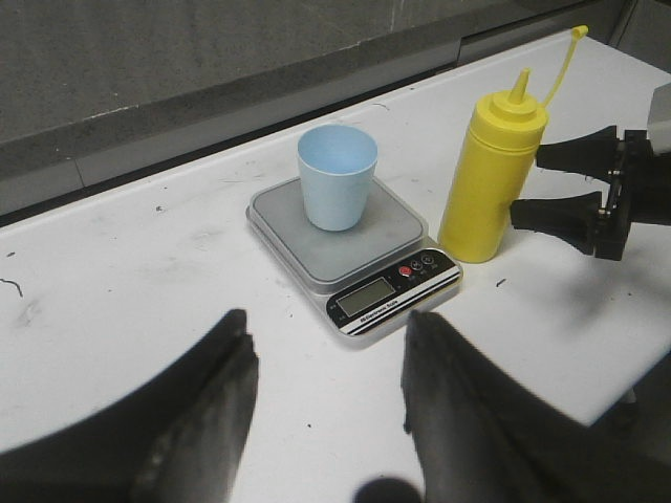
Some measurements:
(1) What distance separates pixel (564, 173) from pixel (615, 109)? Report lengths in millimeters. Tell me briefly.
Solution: The direct distance between pixel (564, 173) and pixel (615, 109) works out to 203 millimetres.
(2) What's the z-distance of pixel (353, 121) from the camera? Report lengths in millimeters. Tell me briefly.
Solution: The camera sees pixel (353, 121) at a depth of 718 millimetres.
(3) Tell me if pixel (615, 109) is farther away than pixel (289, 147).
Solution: yep
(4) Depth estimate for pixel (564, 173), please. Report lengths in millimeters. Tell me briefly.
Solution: Pixel (564, 173) has a depth from the camera of 651 millimetres.
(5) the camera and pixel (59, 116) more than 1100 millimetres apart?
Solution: nope
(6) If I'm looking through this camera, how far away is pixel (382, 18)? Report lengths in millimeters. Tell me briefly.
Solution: The range from the camera to pixel (382, 18) is 687 millimetres.
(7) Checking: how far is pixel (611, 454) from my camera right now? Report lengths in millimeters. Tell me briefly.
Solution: From the lens, pixel (611, 454) is about 66 millimetres away.
